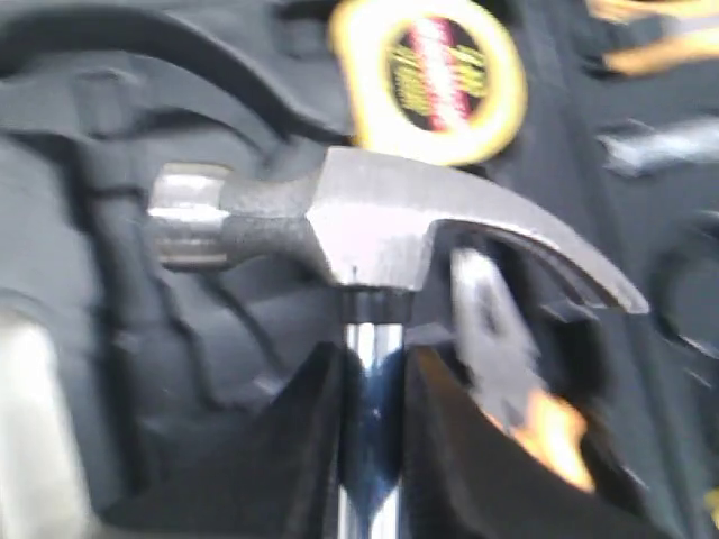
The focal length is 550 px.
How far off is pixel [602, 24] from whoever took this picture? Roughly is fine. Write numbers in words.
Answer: nine inches
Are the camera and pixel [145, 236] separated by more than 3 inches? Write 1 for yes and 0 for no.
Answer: 1
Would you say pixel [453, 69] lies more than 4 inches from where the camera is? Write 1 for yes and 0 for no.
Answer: 1
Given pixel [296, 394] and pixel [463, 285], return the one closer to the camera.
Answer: pixel [296, 394]
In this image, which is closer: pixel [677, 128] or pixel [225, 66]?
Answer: pixel [225, 66]
